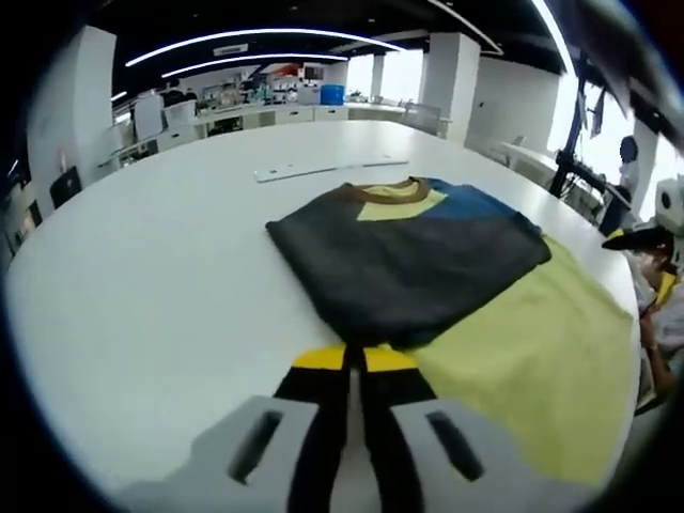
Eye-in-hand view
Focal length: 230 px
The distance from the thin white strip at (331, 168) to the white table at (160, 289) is 12.0 in.
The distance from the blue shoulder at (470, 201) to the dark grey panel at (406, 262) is 7.6 in.
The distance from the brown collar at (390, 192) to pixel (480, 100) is 213.2 in.
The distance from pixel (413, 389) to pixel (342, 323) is 2.6 in.
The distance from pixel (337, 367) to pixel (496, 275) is 6.6 in.
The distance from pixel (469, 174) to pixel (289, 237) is 16.5 in.
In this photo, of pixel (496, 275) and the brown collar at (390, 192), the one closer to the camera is pixel (496, 275).
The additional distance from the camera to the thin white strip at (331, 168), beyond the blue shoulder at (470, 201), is 2.4 in.
